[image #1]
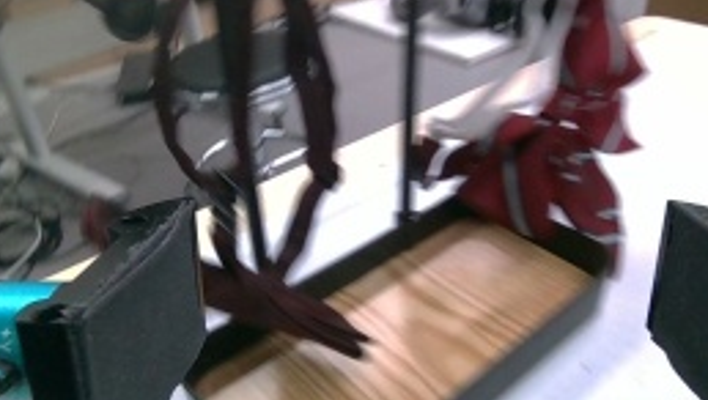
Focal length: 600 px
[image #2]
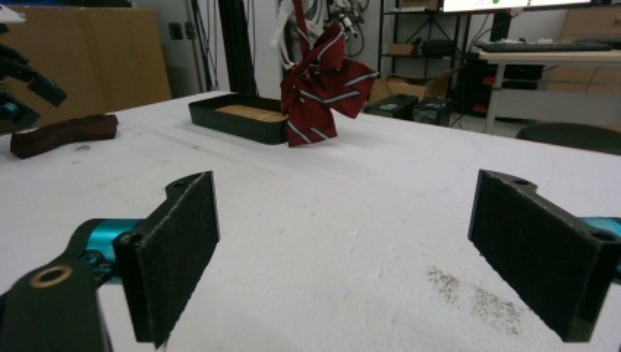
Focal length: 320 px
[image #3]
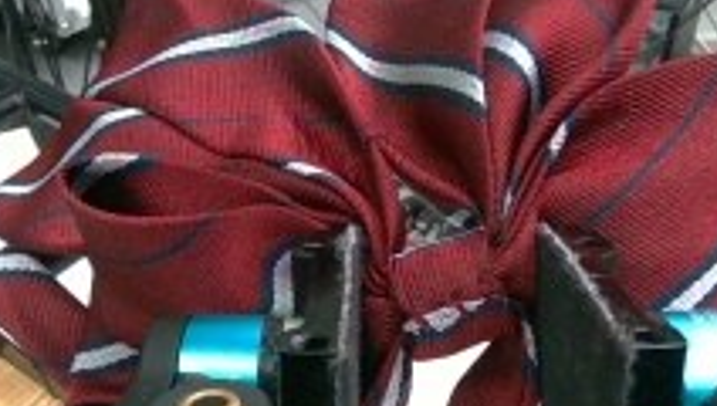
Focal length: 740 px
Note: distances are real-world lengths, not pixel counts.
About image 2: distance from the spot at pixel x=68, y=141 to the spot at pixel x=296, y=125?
The distance is about 0.32 meters.
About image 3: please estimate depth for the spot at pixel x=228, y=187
Maybe 0.12 meters.
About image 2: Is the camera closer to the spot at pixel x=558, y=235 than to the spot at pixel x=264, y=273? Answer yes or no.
yes
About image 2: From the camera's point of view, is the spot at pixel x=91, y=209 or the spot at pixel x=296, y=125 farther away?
My answer is the spot at pixel x=296, y=125.
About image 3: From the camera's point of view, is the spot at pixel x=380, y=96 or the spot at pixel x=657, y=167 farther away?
The spot at pixel x=380, y=96 is further away.
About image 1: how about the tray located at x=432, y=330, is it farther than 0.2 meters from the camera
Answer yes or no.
yes
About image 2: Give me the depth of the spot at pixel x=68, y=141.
Maybe 0.44 meters.
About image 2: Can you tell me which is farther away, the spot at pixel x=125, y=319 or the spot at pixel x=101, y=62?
the spot at pixel x=101, y=62
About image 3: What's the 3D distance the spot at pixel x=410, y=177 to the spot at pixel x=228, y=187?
Straight line: 0.03 meters.
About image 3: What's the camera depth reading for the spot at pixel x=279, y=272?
Somewhere near 0.11 meters.
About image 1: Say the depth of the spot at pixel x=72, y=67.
It's 2.24 meters away.
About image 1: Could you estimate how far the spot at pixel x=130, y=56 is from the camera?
I'd estimate 2.34 meters.
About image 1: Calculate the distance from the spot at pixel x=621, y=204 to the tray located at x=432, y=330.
I get 0.18 meters.
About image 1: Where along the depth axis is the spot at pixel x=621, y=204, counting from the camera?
Somewhere near 0.38 meters.
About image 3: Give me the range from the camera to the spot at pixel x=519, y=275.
That's 0.11 meters.
